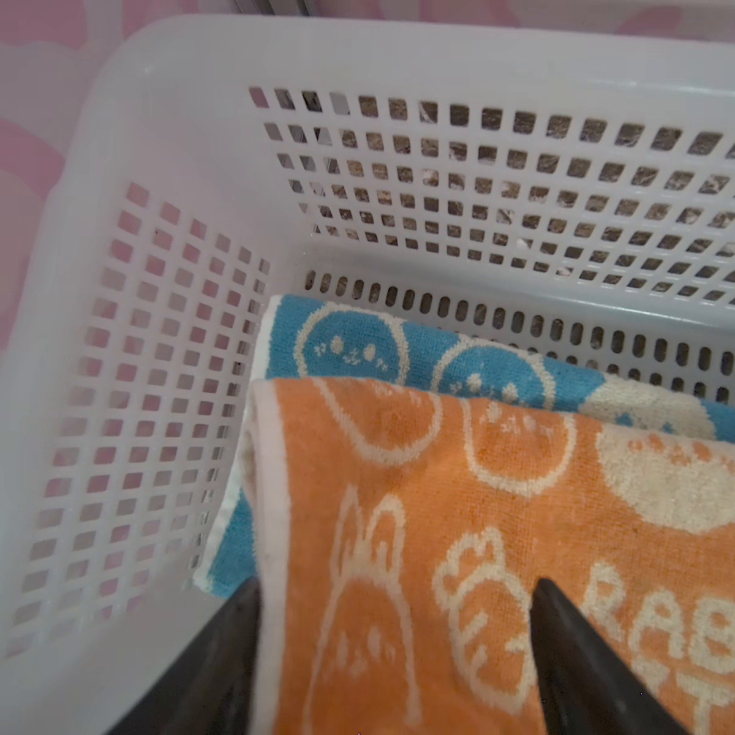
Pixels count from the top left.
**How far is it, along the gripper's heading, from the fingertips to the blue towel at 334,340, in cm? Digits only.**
10.1

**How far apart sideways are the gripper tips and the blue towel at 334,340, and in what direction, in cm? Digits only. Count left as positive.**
2.3

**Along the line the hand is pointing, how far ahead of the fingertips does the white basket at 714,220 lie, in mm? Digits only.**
90

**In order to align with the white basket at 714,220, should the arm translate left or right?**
right

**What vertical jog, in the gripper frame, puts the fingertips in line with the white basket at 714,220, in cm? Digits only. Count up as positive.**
6.5

